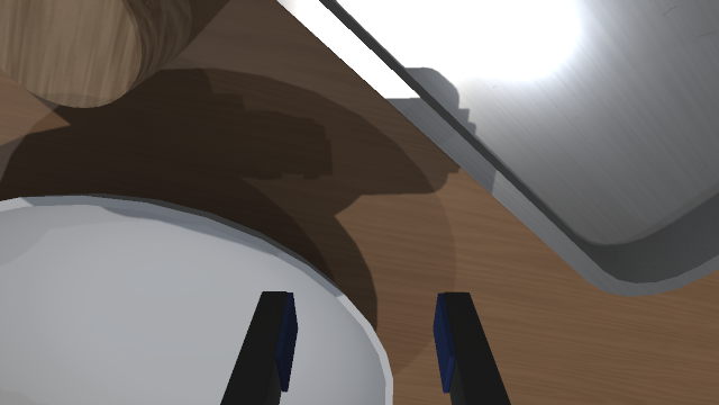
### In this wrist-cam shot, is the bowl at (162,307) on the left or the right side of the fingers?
left

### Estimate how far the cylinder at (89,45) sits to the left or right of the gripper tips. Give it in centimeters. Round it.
left by 6 centimeters

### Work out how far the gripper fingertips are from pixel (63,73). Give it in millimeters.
approx. 92 millimeters

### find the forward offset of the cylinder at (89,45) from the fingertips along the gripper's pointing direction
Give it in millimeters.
approx. 30 millimeters

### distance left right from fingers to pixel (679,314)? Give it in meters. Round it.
right by 0.16 meters

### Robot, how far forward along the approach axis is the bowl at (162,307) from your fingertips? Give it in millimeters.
approx. 59 millimeters

